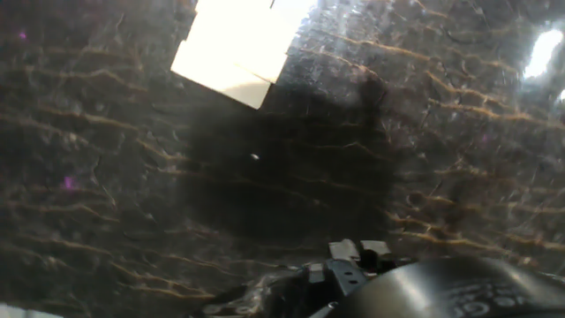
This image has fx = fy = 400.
please estimate depth for the surface at (549, 40)
Give it in centimetres. Leave out the unit. -> 39.1
How far is the surface at (312, 79) from where the picture was taken? Give it in centimetres. Leave out the unit. -> 39.4
Camera-to-veined mat at (107, 177) range? Give it in centimetres. Leave out the unit. -> 41.5
